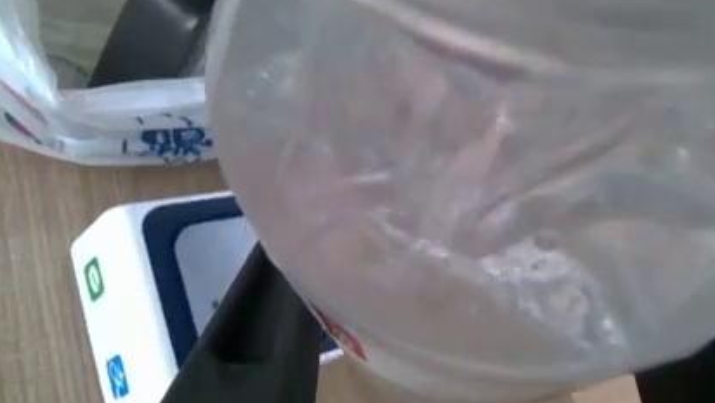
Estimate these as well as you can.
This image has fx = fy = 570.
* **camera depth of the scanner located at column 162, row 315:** 9.9 in
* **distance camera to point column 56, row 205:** 12.0 in
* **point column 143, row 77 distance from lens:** 12.0 in
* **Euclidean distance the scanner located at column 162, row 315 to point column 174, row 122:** 3.8 in
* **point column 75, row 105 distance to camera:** 10.0 in
